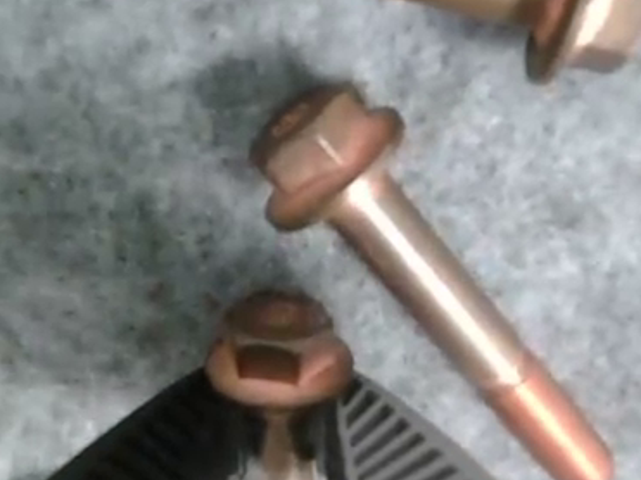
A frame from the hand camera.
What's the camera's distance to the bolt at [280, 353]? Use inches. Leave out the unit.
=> 4.0
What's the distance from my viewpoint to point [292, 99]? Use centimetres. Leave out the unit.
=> 9.2
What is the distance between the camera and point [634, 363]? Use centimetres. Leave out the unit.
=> 10.8
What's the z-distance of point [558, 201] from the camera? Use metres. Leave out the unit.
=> 0.097
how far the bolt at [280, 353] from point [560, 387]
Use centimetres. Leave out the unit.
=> 4.0
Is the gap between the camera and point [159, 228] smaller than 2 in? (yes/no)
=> No
